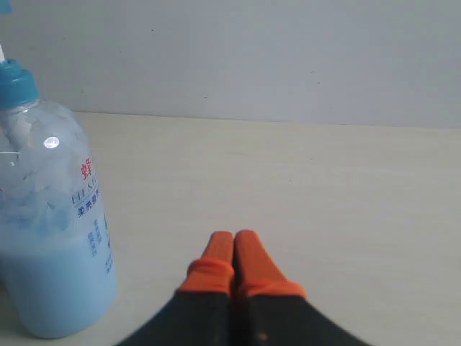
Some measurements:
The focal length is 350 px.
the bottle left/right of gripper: left
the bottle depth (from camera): 271 mm
